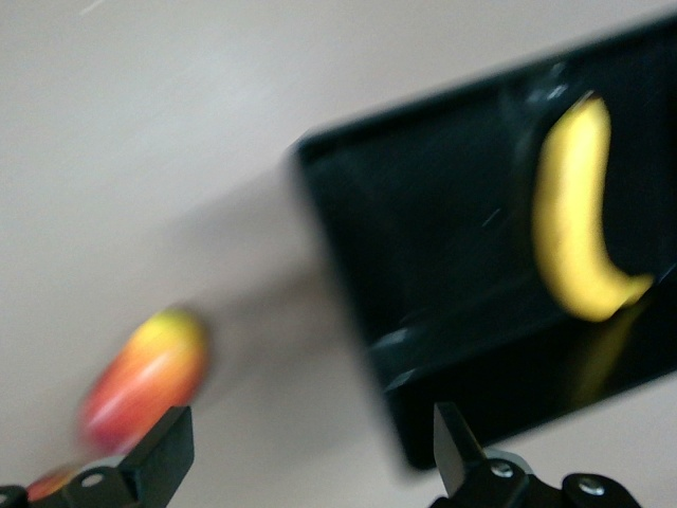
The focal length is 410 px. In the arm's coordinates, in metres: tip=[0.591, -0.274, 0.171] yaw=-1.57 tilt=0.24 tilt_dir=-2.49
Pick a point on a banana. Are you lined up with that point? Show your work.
Banana: pixel (584, 280)
Going straight down, the gripper lands at: (296, 276)
Gap right in the picture ≈ 0.227 m
Gap up in the picture ≈ -0.006 m
Picture right, in the arm's axes = (cos(yaw), sin(yaw)) = (cos(-1.57), sin(-1.57)) = (0.001, -1.000)
Picture up, in the arm's axes = (-sin(yaw), cos(yaw)) = (1.000, 0.001)
Move = gap right × picture right + gap up × picture up = 0.227 × (0.001, -1.000) + (-0.006) × (1.000, 0.001) = (-0.006, -0.227) m
Goal = tip + move = (0.591, -0.274) + (-0.006, -0.227) = (0.585, -0.501) m
Length of the move = √((-0.006)² + (-0.227)²) = 0.227 m
Lined up (within 0.02 m)? 0.227 ≥ 0.02, so no
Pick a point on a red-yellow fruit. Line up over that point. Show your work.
Red-yellow fruit: pixel (156, 375)
Going straight down, the gripper lands at: (296, 276)
Gap right in the picture ≈ -0.104 m
Gap up in the picture ≈ -0.051 m
Picture right, in the arm's axes = (cos(yaw), sin(yaw)) = (cos(-1.57), sin(-1.57)) = (0.001, -1.000)
Picture up, in the arm's axes = (-sin(yaw), cos(yaw)) = (1.000, 0.001)
Move = gap right × picture right + gap up × picture up = -0.104 × (0.001, -1.000) + (-0.051) × (1.000, 0.001) = (-0.051, 0.104) m
Goal = tip + move = (0.591, -0.274) + (-0.051, 0.104) = (0.540, -0.170) m
Length of the move = √((-0.051)² + 0.104²) = 0.116 m
Already lined up (within 0.02 m)? 0.116 ≥ 0.02, so no
